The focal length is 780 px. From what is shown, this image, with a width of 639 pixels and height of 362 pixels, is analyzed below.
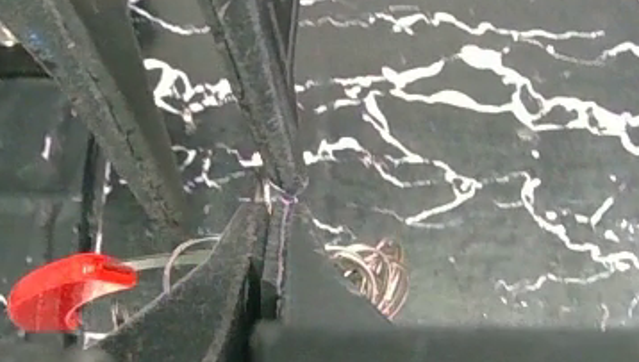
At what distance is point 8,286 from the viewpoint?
0.35m

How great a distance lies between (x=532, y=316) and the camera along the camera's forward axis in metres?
0.36

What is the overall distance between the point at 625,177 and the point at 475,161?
0.07 m

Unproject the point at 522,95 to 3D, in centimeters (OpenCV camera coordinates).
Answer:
(10.3, -4.4, 39.3)

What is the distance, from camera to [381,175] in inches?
14.74

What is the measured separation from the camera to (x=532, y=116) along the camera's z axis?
38.9 centimetres

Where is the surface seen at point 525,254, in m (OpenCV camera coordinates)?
(0.096, 0.034, 0.365)

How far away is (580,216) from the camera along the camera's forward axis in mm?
373

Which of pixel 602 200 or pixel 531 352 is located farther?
pixel 602 200

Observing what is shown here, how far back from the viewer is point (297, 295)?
3.79 inches

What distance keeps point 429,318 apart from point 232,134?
0.415 feet

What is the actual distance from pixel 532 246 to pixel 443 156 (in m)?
0.06

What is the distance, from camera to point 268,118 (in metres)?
0.15

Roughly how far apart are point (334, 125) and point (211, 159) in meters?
0.06

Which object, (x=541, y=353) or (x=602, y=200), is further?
(x=602, y=200)

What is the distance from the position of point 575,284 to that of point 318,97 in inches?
5.94

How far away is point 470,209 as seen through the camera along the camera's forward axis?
1.217ft

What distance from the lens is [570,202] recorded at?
14.78 inches

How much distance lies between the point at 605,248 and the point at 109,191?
0.23m

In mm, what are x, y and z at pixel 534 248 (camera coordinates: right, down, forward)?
(101, 31, 367)

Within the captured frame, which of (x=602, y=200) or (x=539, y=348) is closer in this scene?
(x=539, y=348)
